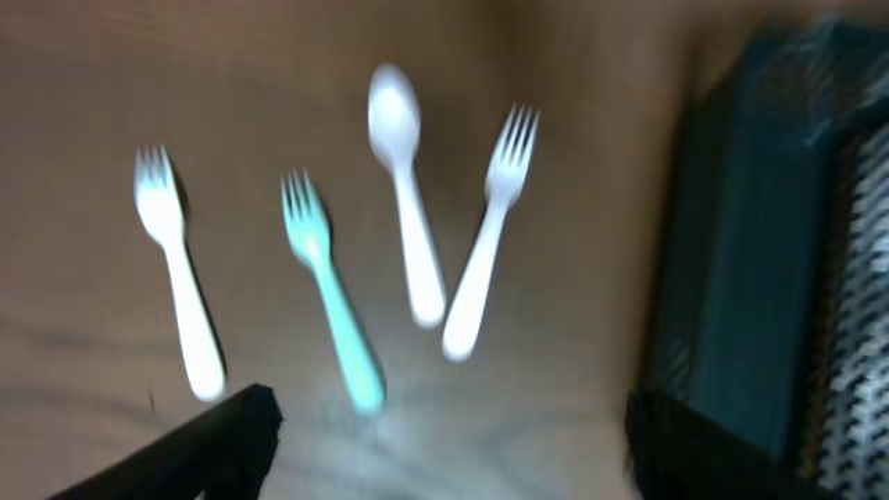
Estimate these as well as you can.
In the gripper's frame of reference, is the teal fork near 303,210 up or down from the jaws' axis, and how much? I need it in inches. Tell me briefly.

Move the gripper 1.3 in down.

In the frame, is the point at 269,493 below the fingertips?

Yes.

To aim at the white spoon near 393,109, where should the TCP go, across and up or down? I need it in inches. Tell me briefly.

It needs 1.4 in to the left and 1.0 in up.

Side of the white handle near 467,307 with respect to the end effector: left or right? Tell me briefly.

The answer is right.

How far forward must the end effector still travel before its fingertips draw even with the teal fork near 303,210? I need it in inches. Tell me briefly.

8.1 in in the pointing direction.

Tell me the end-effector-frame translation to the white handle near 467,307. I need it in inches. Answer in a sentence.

You'd move 0.5 in to the right, 3.7 in down and 7.1 in forward.

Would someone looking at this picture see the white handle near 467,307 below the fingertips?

No.

